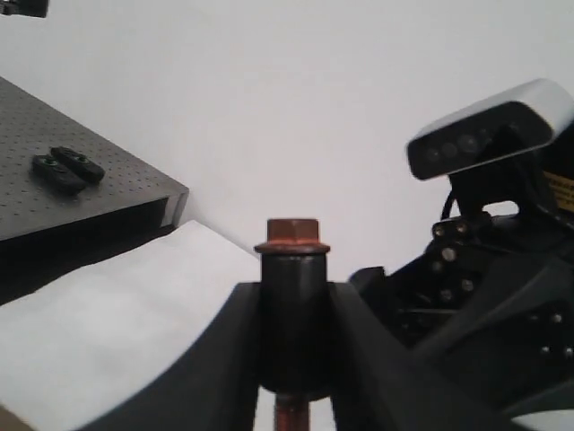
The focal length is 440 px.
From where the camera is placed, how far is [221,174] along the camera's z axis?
84.2 centimetres

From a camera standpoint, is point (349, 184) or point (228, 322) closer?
point (228, 322)

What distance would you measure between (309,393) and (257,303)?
24mm

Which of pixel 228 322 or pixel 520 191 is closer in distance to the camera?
pixel 228 322

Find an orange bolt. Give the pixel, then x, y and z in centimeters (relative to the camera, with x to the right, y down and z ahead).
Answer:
(293, 235), at (0.2, 1.0, 11.1)

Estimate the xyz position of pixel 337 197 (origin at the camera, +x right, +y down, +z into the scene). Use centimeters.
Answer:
(8.6, 0.3, 75.9)

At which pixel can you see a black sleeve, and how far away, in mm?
(293, 328), 103 mm

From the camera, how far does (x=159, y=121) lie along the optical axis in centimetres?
87.0

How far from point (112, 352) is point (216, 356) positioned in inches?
19.71

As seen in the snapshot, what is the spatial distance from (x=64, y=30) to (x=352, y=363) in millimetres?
1009

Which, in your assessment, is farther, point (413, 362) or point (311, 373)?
point (311, 373)

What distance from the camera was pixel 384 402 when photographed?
0.214ft

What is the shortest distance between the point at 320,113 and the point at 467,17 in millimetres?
253

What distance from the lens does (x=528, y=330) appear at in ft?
0.550

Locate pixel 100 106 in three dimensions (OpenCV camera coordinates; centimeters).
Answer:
(-38.6, -18.5, 91.7)

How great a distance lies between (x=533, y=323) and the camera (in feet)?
0.548

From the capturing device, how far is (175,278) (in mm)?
688

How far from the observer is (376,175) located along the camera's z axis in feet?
2.373

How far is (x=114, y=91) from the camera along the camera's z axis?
893 mm
